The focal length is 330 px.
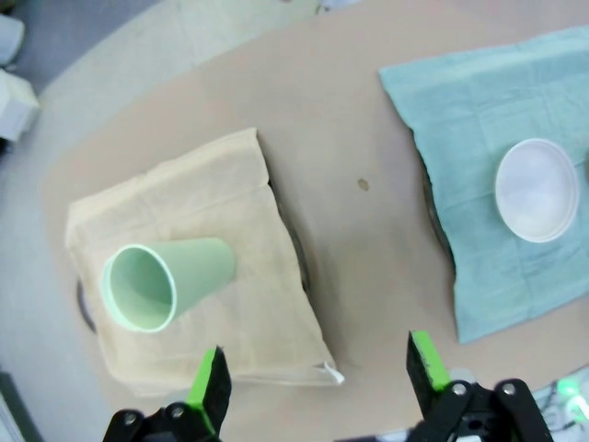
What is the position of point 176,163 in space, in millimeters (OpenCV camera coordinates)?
(-147, -84, 411)

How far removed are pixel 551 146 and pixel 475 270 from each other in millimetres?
193

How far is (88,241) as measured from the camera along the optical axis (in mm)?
453

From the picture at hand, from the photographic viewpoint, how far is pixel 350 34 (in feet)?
1.259

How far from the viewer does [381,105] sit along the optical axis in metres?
0.389

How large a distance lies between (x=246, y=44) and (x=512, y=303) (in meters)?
0.500

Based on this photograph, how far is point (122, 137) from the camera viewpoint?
0.436 m

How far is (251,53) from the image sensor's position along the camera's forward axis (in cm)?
40.2

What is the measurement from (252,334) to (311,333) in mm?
77

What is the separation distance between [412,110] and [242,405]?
1.562 feet

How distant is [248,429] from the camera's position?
1.514ft

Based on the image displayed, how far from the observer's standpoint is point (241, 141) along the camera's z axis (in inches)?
15.97

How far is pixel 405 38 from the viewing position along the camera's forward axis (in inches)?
14.76

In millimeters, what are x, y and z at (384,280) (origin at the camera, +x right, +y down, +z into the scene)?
(122, 67, 413)

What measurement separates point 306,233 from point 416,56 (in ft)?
0.904

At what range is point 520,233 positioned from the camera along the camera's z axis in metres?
0.336

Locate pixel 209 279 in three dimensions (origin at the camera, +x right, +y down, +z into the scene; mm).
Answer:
(-85, 55, 347)

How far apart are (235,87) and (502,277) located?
43.1cm
